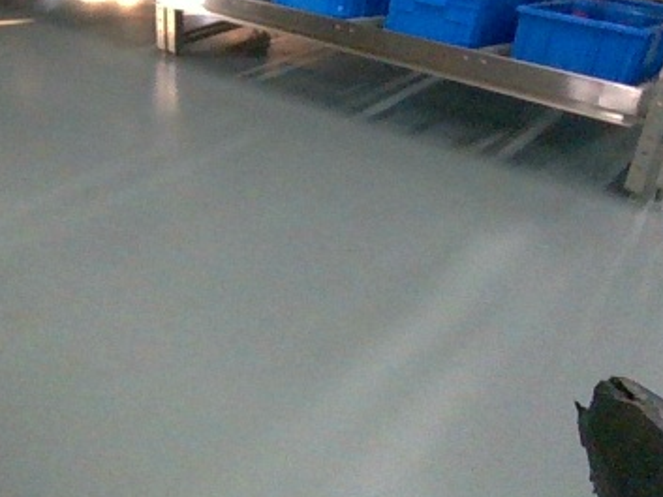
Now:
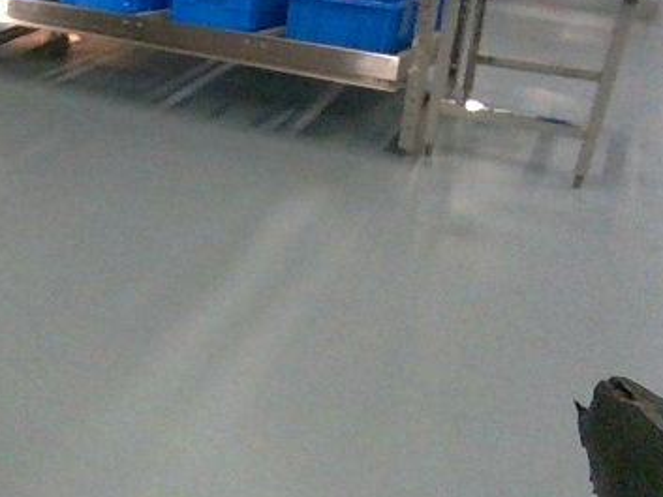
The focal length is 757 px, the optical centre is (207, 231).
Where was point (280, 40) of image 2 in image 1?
[504, 59]
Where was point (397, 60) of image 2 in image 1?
[638, 93]
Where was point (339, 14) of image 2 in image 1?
[575, 35]
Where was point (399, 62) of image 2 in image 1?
[640, 95]
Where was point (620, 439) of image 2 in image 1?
on the gripper
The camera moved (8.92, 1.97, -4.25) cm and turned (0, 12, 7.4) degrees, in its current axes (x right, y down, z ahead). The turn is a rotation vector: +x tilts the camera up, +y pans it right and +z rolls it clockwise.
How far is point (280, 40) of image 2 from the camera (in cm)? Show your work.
In image 1: (504, 59)
Lens distortion: small
Without the rotation = (504, 59) rotated by (0, -12, -7.4) degrees = (310, 43)
Parallax in x = 310 − 280 = 30 px
Pixels from centre = 310 − 207 = 103 px
Depth = (focal length × move right − pixels from centre × move ahead) / parallax = (757 × 8.92 − 103 × (-4.25)) / 30 = (6752.44 − (-437.75)) / 30 = 7190.19 / 30 = 239.7 cm
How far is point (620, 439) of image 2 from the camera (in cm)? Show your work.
In image 1: it moves with the camera, so can't triangulate
Estimated depth ≈ 9.2 cm
